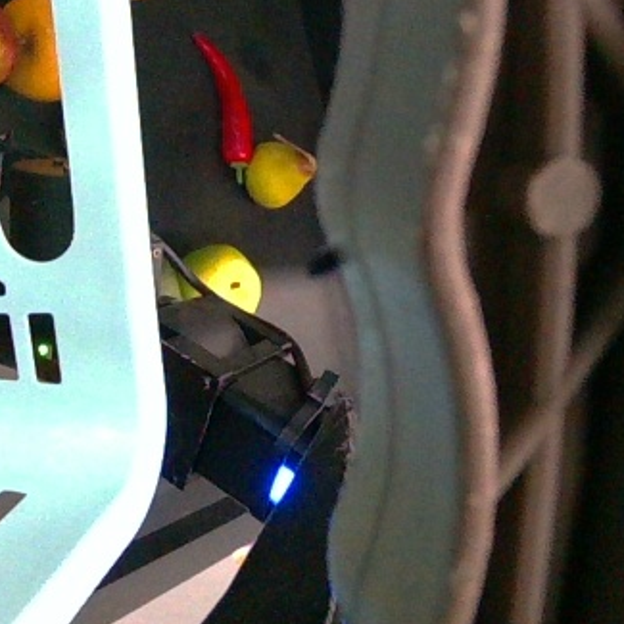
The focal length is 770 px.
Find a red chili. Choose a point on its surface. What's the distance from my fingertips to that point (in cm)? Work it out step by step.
Where the fingertips would meet: pixel (382, 429), depth: about 10.2 cm
Red chili: pixel (231, 116), depth: about 78.0 cm
Forward = object depth - fingertip depth = 78.0 - 10.2 = 67.8 cm
Right of the fingertips: about -9.4 cm
Down from the fingertips: about -17.6 cm
Straight-line distance = sqrt(forward^2 + right^2 + down^2) = sqrt(67.8^2 + (-9.4)^2 + (-17.6)^2) = 70.7 cm
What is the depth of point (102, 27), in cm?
21.7
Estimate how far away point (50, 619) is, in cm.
19.8
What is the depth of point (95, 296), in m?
0.229
